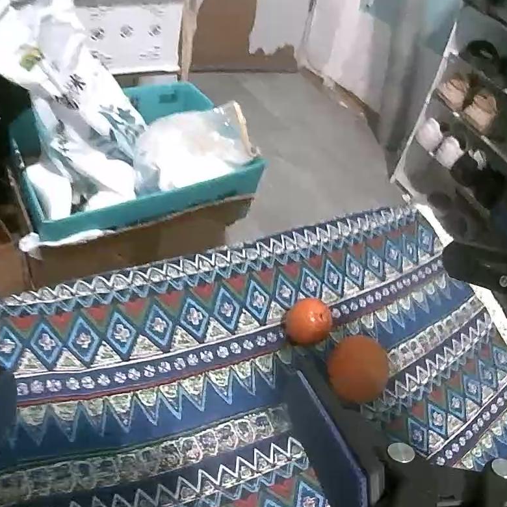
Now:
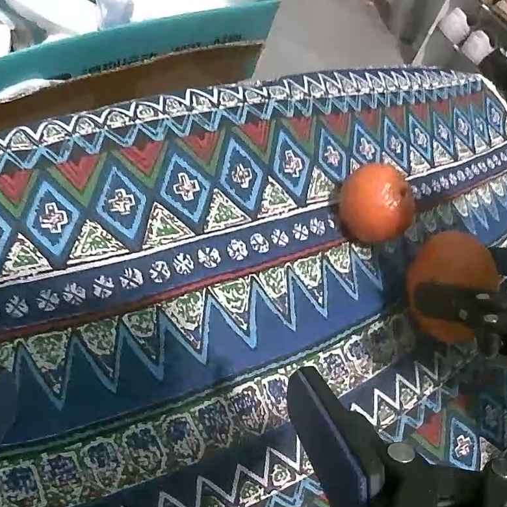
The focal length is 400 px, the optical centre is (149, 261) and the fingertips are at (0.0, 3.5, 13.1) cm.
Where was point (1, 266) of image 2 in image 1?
[93, 358]
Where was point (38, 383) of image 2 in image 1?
[115, 419]
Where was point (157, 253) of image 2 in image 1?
[178, 354]
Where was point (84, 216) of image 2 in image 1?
[138, 332]
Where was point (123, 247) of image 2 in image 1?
[160, 350]
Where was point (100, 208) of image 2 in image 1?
[147, 329]
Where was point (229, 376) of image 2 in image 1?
[215, 419]
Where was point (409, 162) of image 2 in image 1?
[343, 289]
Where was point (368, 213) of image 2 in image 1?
[300, 329]
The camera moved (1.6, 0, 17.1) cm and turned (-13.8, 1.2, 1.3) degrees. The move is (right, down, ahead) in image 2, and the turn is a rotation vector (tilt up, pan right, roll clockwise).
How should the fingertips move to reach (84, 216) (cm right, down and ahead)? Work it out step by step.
Same point in image 1: (138, 332)
Lens distortion: small
Corrected for the turn = (138, 332) rotated by (13.8, -1.2, -1.3) degrees = (130, 235)
Disparity in x = 130 - 84 = 46 px
Pixels from centre = 130 - 149 = -19 px
Depth = (focal length * move right - pixels from centre * move ahead) / disparity = (400 * 1.6 - (-19) * 17.1) / 46 = (640 - (-324.9)) / 46 = 964.9 / 46 = 21.0 cm
Right of the camera = (x - centre x) * depth / focal length = (84 - 149) * 21.0 / 400 = -3.4 cm
Down from the camera = (y - centre y) * depth / focal length = (216 - 261) * 21.0 / 400 = -2.4 cm
From the fingertips = (right, down, depth) - fingertips = (-3.4, -2.4, 21.0) - (0.0, 3.5, 13.1) = (-3.4, -5.9, 7.9) cm
Would the fingertips close on that exact spot? no
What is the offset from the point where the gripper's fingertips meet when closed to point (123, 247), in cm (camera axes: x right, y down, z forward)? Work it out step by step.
Same point in image 1: (160, 350)
Lens distortion: small
Corrected for the turn = (160, 350) rotated by (13.8, -1.2, -1.3) degrees = (152, 252)
Disparity in x = 152 - 123 = 29 px
Pixels from centre = 152 - 149 = 3 px
Depth = (focal length * move right - pixels from centre * move ahead) / disparity = (400 * 1.6 - 3 * 17.1) / 29 = (640 - 51.3) / 29 = 588.7 / 29 = 20.3 cm
Right of the camera = (x - centre x) * depth / focal length = (123 - 149) * 20.3 / 400 = -1.3 cm
Down from the camera = (y - centre y) * depth / focal length = (247 - 261) * 20.3 / 400 = -0.7 cm
From the fingertips = (right, down, depth) - fingertips = (-1.3, -0.7, 20.3) - (0.0, 3.5, 13.1) = (-1.3, -4.2, 7.2) cm
Would the fingertips close on that exact spot? no
